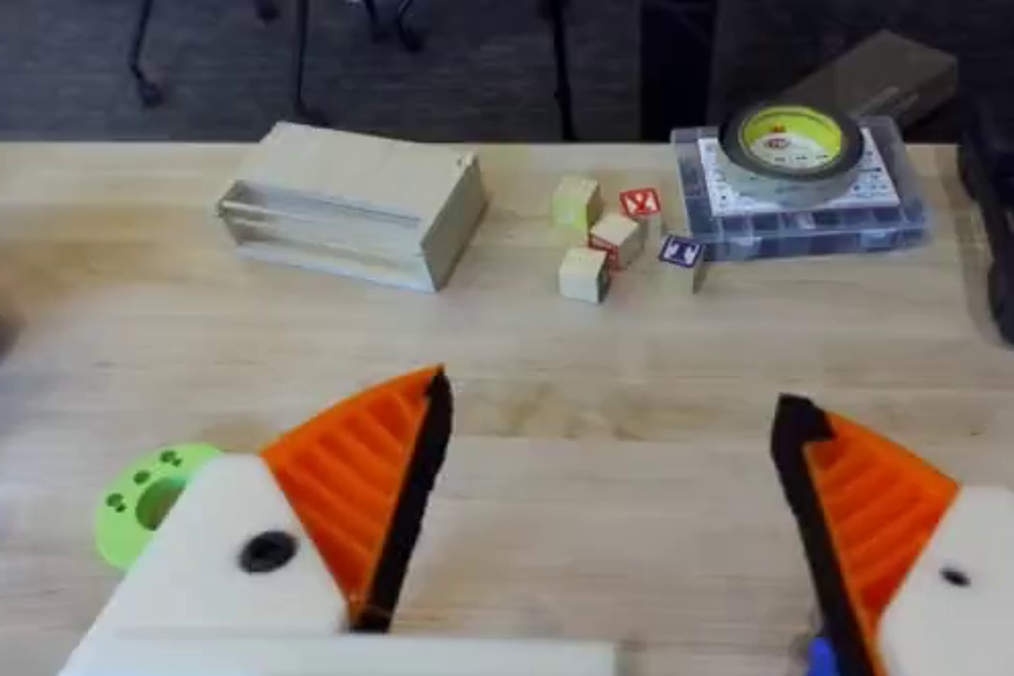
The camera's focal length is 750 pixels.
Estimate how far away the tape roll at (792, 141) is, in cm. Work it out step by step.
True span ≈ 11.1 cm
Edges: (726, 119), (860, 162)
Span in the image = √((860 − 726)² + (162 − 119)²) = 141 px
Depth = focal length × true span / span in the image = 750 × 11.1 / 141 = 59.0 cm
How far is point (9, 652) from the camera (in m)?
0.434
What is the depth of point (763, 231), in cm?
57.4
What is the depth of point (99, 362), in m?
0.559
